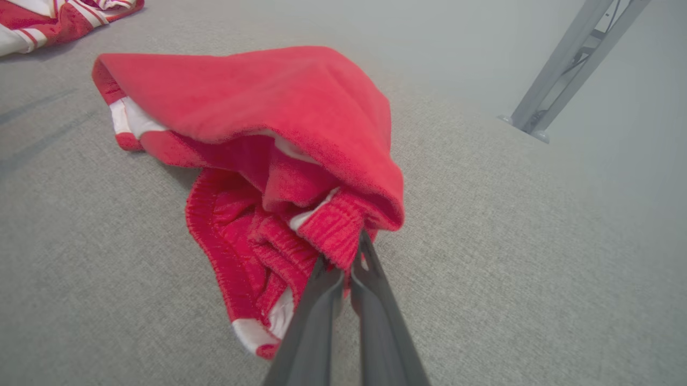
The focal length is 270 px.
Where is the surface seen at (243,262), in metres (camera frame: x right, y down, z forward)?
(-0.052, 0.025, 0.137)

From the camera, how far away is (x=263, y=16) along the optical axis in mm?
387

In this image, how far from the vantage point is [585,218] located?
205 millimetres

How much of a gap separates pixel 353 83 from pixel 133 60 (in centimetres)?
14.9

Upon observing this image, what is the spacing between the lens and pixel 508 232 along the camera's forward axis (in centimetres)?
18.3

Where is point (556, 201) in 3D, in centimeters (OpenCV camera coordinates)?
(17.6, -1.1, 21.3)

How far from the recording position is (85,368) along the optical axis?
4.67 inches

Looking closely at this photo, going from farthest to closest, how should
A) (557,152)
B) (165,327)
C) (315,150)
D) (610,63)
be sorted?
(610,63)
(557,152)
(165,327)
(315,150)

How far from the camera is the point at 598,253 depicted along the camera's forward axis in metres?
0.184

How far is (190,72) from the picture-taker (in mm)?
148

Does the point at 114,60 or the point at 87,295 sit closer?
the point at 87,295

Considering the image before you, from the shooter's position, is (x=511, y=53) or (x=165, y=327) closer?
(x=165, y=327)

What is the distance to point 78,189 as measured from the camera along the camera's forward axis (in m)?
0.169

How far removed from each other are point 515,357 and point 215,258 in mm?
163

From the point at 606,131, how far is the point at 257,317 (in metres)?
0.640

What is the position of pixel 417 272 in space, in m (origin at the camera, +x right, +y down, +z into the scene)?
(0.044, 0.034, 0.156)

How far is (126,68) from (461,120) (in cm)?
28.0

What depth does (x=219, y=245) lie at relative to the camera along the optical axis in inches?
5.58

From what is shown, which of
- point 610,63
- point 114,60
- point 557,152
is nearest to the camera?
point 114,60

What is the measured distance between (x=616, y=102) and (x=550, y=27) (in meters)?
0.167

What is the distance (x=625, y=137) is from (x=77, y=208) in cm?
72.9

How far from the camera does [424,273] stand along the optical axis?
156 mm
